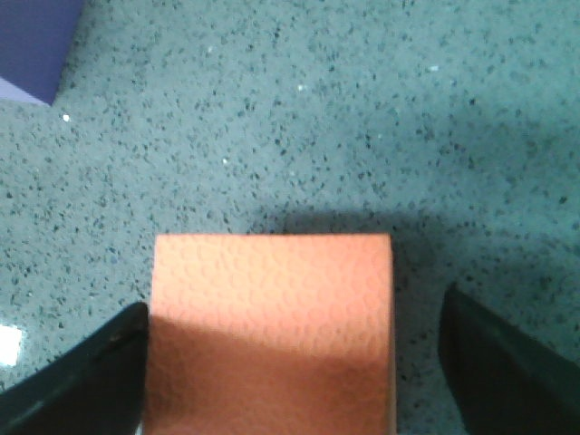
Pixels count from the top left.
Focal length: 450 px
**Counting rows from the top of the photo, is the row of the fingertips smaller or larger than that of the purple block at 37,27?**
Larger

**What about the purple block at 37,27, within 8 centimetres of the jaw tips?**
Nope

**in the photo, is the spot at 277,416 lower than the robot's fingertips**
Yep

